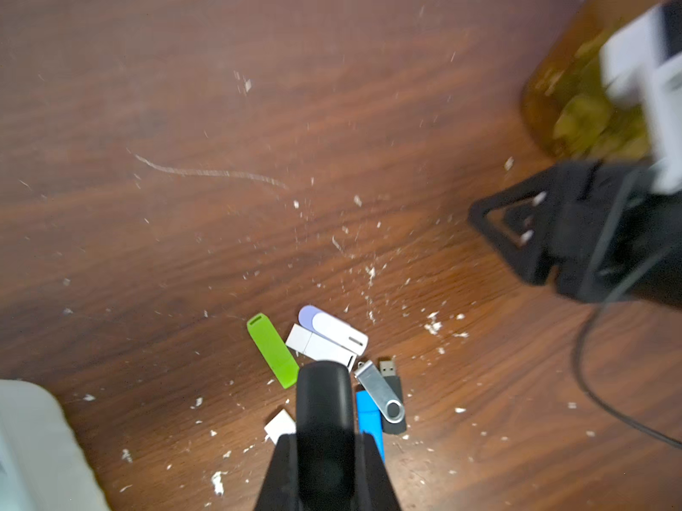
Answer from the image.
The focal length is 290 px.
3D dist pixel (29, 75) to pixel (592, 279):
458 mm.
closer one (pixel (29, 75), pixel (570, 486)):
Pixel (570, 486).
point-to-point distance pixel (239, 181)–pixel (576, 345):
329 mm.
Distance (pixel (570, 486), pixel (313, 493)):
269 mm.
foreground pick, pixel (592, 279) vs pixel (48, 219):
Pixel (592, 279).
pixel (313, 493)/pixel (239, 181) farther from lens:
Pixel (239, 181).
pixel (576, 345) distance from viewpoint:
257 mm.
